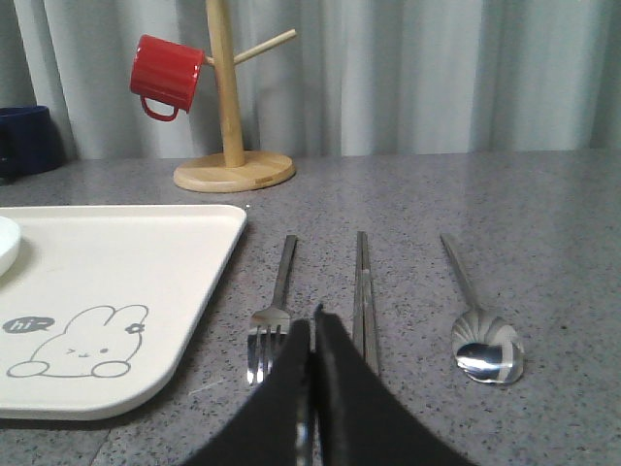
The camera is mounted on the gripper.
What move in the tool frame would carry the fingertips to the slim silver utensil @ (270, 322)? It's 25 millimetres to the left, 79 millimetres down and 138 millimetres forward in the gripper's frame.
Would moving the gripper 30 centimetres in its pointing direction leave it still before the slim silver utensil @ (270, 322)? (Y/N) N
